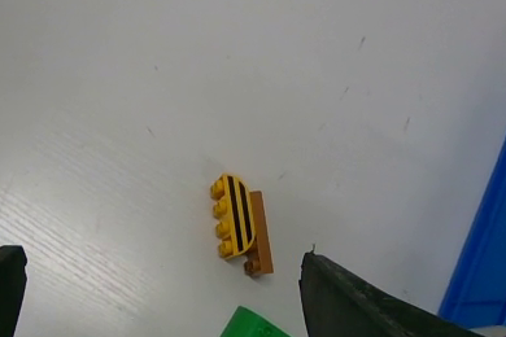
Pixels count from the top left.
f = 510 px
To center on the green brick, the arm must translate right.
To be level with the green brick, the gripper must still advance 84 millimeters.
